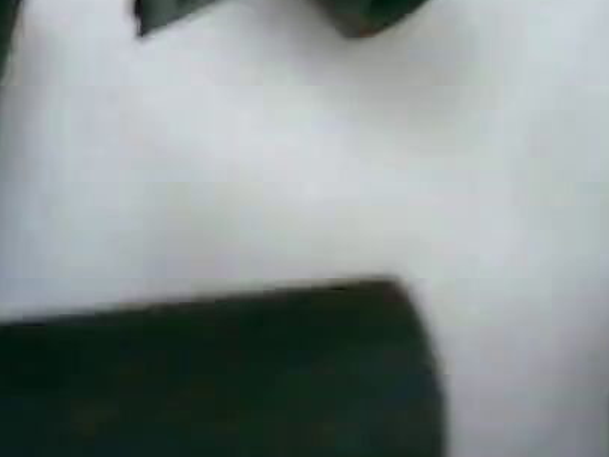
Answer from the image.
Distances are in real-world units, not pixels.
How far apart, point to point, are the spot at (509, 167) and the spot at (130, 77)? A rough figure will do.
I get 9cm.
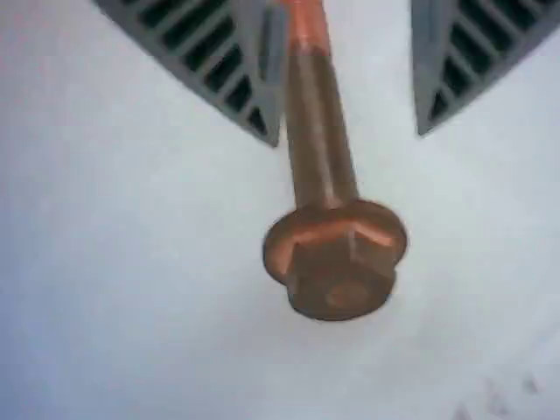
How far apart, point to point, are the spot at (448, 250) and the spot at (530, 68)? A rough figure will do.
I get 7cm.
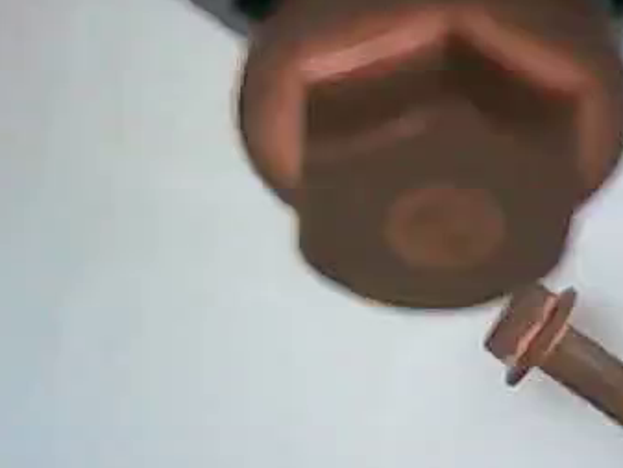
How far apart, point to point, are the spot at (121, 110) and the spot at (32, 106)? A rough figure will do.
I get 3cm.
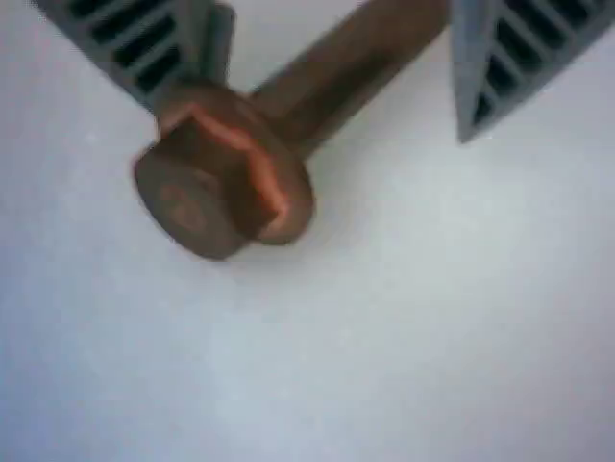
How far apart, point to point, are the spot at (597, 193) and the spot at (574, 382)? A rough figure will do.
I get 6cm.
